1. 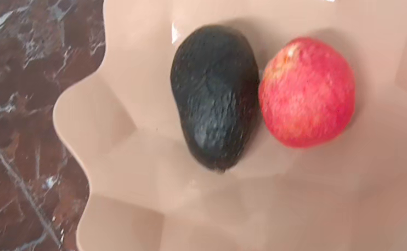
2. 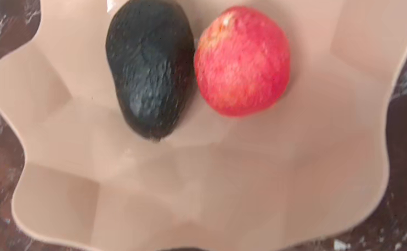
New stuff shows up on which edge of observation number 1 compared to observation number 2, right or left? Left.
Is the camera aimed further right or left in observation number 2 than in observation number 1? Right.
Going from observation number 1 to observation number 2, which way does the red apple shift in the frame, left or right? Left.
